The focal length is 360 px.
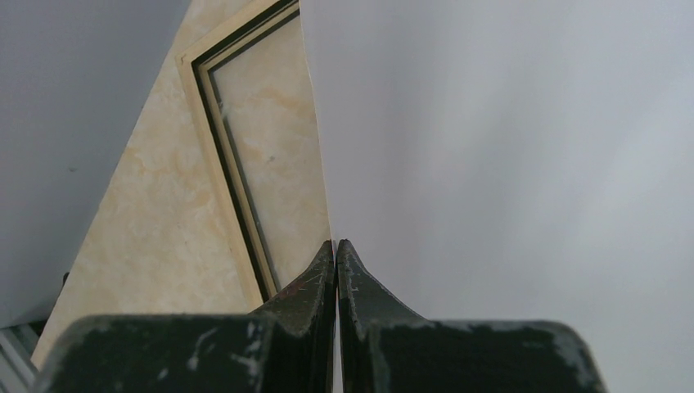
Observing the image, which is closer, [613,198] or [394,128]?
[613,198]

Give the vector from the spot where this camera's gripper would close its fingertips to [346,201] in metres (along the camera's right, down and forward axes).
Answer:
(0.003, -0.019, 0.113)

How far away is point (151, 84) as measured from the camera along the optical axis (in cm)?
39.3

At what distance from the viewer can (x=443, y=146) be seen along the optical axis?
23.8cm

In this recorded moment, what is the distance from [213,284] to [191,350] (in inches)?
11.56

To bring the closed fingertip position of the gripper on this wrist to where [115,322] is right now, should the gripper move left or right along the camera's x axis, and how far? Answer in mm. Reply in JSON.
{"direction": "left", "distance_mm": 18}

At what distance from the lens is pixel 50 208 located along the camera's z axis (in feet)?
1.252

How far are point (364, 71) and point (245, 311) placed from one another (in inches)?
8.28

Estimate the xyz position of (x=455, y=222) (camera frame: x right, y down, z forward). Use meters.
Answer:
(0.071, 0.015, 0.232)

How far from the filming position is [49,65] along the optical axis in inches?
12.59

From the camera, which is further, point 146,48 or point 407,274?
point 146,48

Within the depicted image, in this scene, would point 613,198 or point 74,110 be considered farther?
point 74,110

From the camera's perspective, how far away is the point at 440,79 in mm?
239

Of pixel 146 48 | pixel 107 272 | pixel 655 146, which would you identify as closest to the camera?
pixel 655 146

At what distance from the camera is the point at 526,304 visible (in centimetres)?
21.6

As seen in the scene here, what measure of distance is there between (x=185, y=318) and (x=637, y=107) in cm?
25.5

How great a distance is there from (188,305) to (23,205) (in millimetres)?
218

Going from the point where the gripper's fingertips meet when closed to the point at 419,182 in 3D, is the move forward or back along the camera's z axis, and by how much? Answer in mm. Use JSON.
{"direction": "forward", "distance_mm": 94}

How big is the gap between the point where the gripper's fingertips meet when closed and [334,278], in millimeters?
46

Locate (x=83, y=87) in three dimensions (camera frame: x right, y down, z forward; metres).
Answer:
(-0.265, -0.112, 0.351)

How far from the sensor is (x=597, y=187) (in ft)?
0.677

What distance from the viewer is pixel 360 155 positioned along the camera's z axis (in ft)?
0.858

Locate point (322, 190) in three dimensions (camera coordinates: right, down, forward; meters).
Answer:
(-0.019, -0.007, 0.269)

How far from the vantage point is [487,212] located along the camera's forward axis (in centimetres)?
22.6

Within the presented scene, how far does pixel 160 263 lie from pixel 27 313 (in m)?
0.243

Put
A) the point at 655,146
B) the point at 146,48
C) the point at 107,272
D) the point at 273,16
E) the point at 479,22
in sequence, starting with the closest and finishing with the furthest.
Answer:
the point at 655,146 → the point at 479,22 → the point at 273,16 → the point at 107,272 → the point at 146,48

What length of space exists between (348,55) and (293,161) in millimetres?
91
